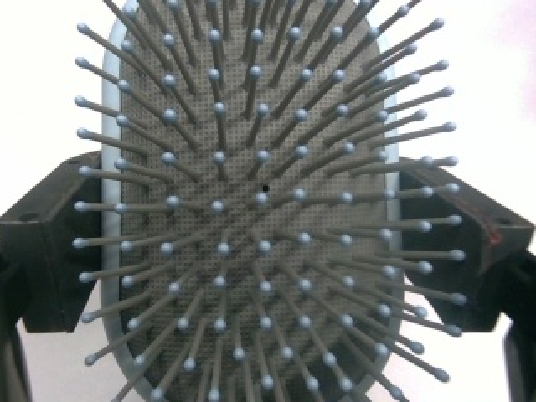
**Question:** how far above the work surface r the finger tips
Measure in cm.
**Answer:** 7.5

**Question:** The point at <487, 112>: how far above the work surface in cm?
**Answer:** 0.0

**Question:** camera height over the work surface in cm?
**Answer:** 16.3

